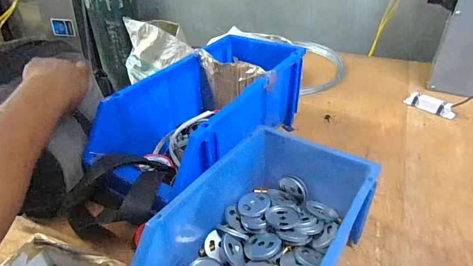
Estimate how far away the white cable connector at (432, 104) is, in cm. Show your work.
Endpoints: (406, 98), (455, 115)
Real size ≈ 12.8 cm
Apparent size = √((455 − 406)² + (115 − 98)²) = 52 px
Focal length ≈ 320 px
Depth = focal length × real size / apparent size = 320 × 12.8 / 52 = 78.8 cm
